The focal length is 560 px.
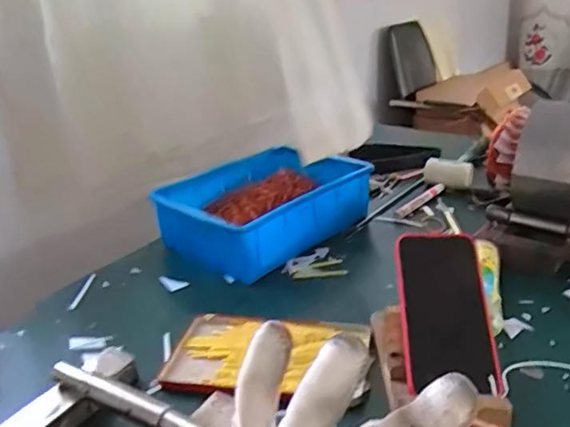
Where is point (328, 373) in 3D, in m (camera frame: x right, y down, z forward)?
(0.014, 0.053, 0.188)

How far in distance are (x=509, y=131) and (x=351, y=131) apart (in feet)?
0.682

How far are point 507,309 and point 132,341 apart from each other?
0.458m

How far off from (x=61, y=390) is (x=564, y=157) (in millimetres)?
610

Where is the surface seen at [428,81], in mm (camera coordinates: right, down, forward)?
(531, -489, 2072)

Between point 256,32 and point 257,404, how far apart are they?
1.376m

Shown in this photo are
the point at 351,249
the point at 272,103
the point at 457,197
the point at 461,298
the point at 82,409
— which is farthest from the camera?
the point at 272,103

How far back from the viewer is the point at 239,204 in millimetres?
819

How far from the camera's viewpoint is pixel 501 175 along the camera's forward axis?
2.393 ft

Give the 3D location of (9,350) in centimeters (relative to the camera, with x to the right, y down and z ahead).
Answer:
(-29.5, 14.6, 61.4)

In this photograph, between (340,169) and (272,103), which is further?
(272,103)

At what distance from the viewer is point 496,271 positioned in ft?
2.144

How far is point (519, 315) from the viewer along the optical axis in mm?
622

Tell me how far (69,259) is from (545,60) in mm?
2361

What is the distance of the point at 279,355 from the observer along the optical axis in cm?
22.5

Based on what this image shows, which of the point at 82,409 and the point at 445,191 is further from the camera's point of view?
the point at 445,191

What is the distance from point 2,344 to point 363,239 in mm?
477

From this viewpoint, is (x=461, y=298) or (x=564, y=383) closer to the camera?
(x=564, y=383)

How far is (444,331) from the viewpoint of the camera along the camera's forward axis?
24.79 inches

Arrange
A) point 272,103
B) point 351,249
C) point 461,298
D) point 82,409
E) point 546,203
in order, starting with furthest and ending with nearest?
point 272,103, point 351,249, point 546,203, point 461,298, point 82,409

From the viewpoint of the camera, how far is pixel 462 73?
7.139 ft

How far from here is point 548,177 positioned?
68.8cm

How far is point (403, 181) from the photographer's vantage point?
997 millimetres
